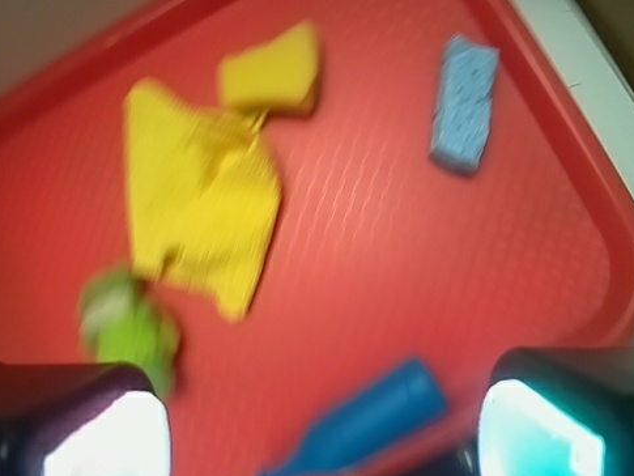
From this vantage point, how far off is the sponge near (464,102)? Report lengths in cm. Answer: 22.1 centimetres
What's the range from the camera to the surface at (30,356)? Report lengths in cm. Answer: 25.4 centimetres
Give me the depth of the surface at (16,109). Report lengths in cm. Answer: 26.1 centimetres
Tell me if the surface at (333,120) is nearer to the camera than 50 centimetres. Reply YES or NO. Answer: YES
